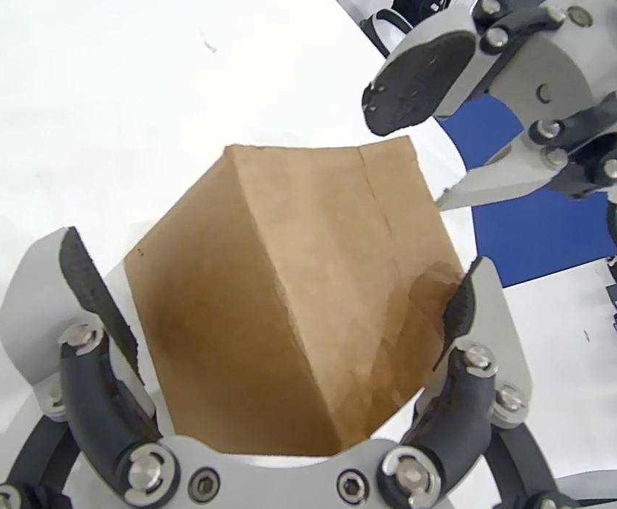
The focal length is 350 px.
1. Given the surface at x=470, y=201 and the surface at x=326, y=136, return the one closer to the camera. Reply in plain English.
The surface at x=470, y=201, it seems.
2. Given the surface at x=555, y=366 and the surface at x=205, y=132, return the one closer to the camera. Reply in plain English.
The surface at x=205, y=132, it seems.
3. How far are the surface at x=308, y=199 and the surface at x=470, y=201 from each other? Report lengths in centimeters. Reply in plain English.
About 7.1 cm.
4. I'd like the distance from the camera to the surface at x=24, y=425. Report lengths in centimeters. Reply in plain English.
Approximately 9.8 cm.
5. Could you tell me how far apart the surface at x=24, y=425 and the surface at x=555, y=366 really are? Report lengths in centimeters. Reply in plain English.
That's roughly 367.4 cm.
6. how about the surface at x=251, y=210, is it farther than 18 cm from the camera
(Y/N)
N
